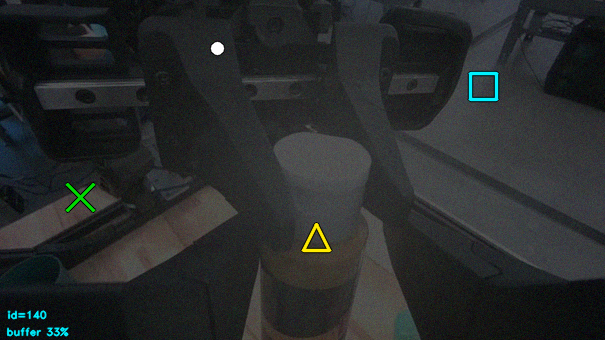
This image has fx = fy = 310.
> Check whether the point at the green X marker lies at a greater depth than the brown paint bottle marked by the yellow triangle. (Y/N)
Y.
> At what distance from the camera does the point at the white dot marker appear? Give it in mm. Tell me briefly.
It's about 98 mm away.
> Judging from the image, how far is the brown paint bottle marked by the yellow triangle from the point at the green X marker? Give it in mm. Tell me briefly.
Close to 721 mm.
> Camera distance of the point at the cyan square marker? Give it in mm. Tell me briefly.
I'd say 2423 mm.
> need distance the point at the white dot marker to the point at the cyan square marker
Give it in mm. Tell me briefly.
2821 mm or so.
